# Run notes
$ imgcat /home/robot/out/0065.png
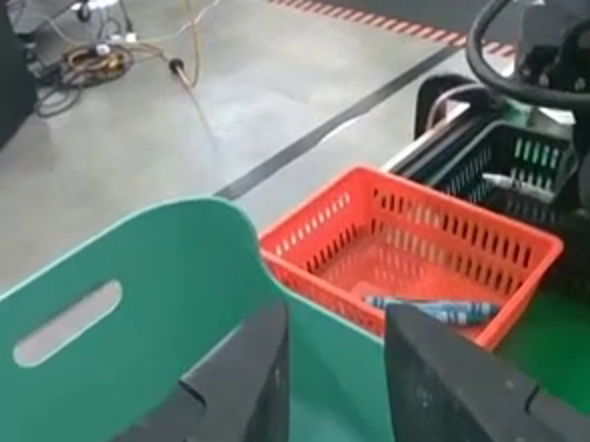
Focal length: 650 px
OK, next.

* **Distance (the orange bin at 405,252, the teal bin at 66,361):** 9.6 inches.
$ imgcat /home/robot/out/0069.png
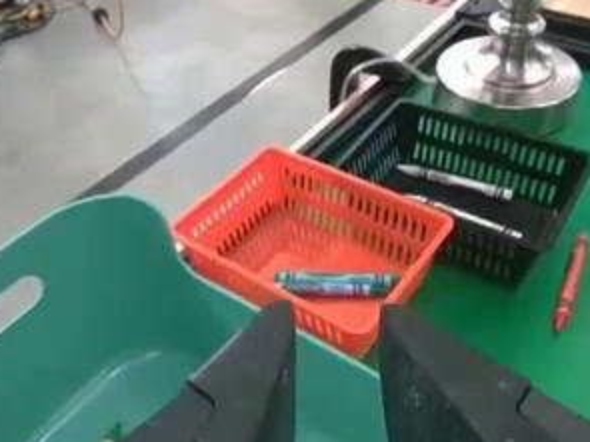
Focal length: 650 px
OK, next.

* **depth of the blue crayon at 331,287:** 17.3 inches.
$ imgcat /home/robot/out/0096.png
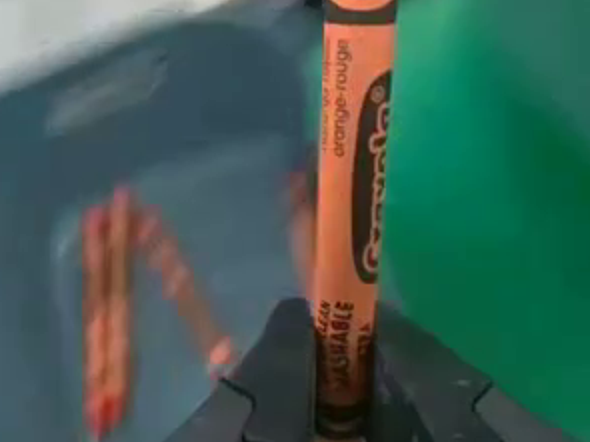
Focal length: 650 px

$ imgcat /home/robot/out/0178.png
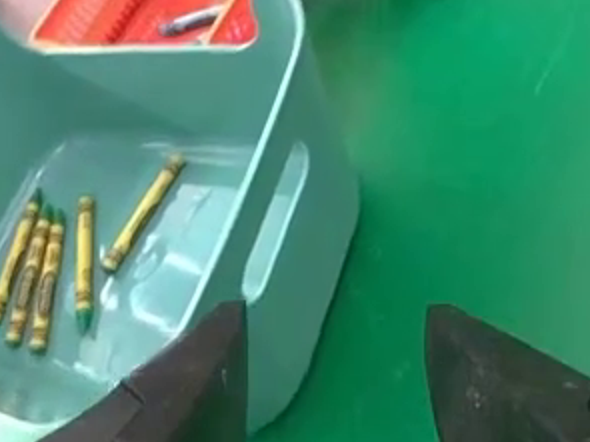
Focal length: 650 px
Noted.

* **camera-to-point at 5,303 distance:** 15.2 inches.
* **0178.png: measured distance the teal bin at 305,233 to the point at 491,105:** 5.1 inches.
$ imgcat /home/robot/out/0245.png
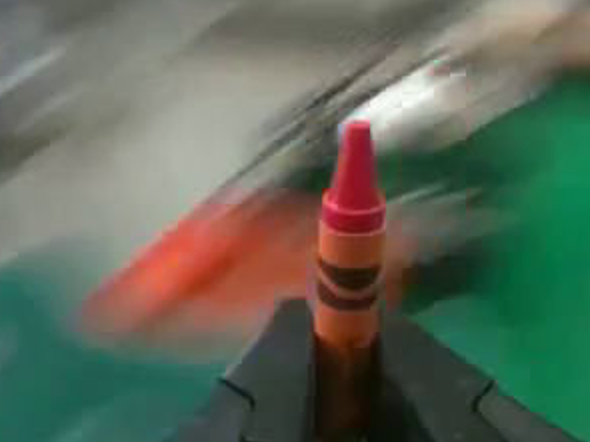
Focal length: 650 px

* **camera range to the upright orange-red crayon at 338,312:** 3.3 inches.
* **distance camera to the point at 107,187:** 90.3 inches.
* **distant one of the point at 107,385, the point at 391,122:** The point at 391,122.
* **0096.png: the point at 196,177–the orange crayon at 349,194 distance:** 7.7 inches.
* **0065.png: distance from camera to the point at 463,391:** 2.9 inches.
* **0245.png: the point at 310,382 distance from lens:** 3.0 inches.
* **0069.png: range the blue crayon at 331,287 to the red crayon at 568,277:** 6.3 inches.
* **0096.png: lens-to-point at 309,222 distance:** 10.0 inches.
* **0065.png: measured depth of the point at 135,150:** 91.1 inches.
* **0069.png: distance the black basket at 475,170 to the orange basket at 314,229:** 5.4 inches.
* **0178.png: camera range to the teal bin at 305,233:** 10.0 inches.
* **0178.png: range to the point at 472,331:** 3.7 inches.
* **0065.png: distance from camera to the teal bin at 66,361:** 12.3 inches.
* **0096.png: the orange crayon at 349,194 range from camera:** 3.1 inches.
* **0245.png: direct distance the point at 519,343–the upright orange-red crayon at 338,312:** 13.7 inches.
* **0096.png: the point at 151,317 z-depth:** 10.1 inches.
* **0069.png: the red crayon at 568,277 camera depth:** 17.3 inches.
